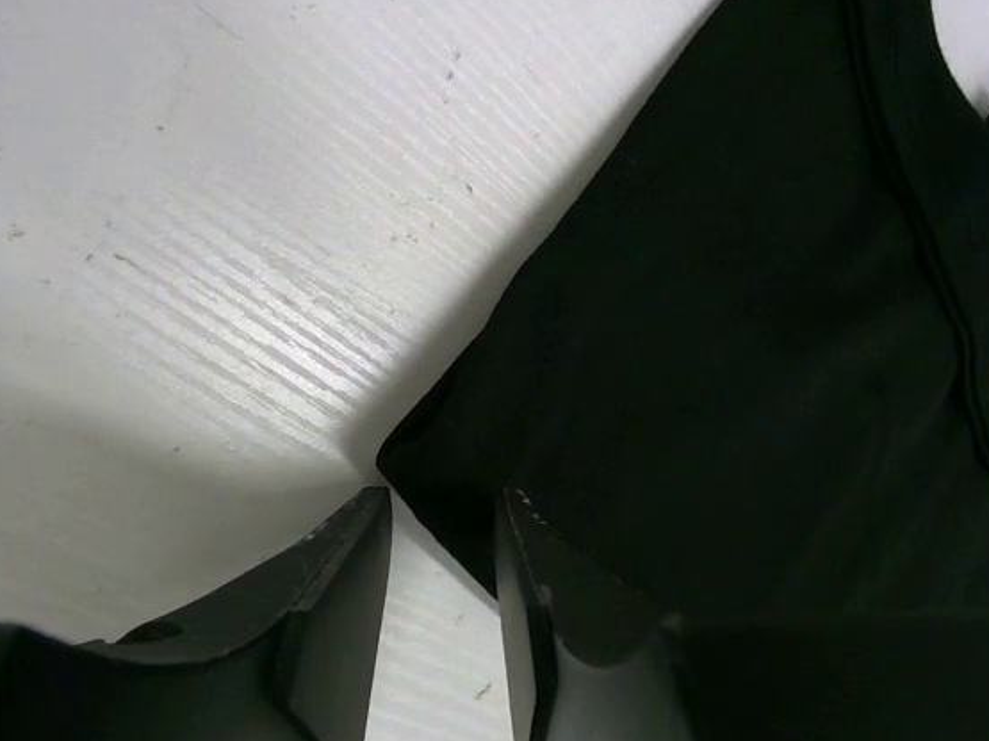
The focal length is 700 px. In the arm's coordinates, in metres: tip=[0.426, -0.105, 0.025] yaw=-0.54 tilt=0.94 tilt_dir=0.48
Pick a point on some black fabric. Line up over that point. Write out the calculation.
Black fabric: at (754, 376)
Going straight down, the gripper lands at: (418, 497)
Error right in the picture: about 0.113 m
Error up in the picture: about 0.023 m
Picture right, in the arm's axes = (cos(yaw), sin(yaw)) = (cos(-0.54), sin(-0.54)) = (0.858, -0.514)
Picture up, in the arm's axes = (-sin(yaw), cos(yaw)) = (0.514, 0.858)
Move = error right * picture right + error up * picture up = 0.113 * (0.858, -0.514) + 0.023 * (0.514, 0.858) = (0.109, -0.038) m
Target = tip + move = (0.426, -0.105) + (0.109, -0.038) = (0.535, -0.143) m
Length of the move = sqrt(0.109^2 + (-0.038)^2) = 0.115 m
Lined up before the move (within 0.02 m)? 0.115 >= 0.02, so no
